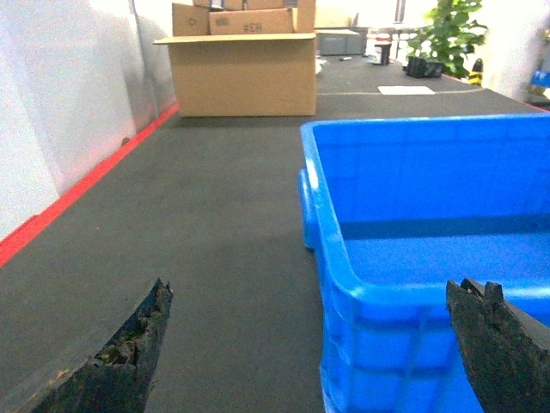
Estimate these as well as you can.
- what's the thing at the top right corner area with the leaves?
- a green leafy plant
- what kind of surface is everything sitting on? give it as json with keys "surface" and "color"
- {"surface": "flat tabletop", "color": "dark grey"}
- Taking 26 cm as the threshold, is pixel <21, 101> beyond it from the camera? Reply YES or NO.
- YES
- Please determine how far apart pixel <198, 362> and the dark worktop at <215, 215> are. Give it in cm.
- 30.7 cm
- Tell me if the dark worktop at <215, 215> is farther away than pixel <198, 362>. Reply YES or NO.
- YES
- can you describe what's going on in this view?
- a gripper with two dark, textured fingers is held open over a dark grey tabletop, with an open blue bin on the right that looks empty. further back there are cardboard boxes, a green plant and some other clutter near a bright background. a red strip runs along the left edge of the table next to a pale wall or panel.
